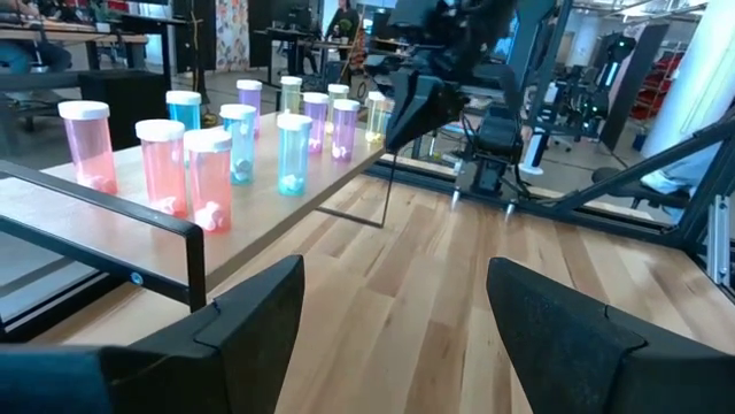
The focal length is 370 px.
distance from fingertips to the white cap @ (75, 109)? 24.6 centimeters.
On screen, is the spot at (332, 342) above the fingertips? No.
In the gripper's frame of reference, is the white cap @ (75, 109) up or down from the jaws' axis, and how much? Up by 3.6 centimeters.
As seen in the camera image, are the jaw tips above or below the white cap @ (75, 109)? Below.
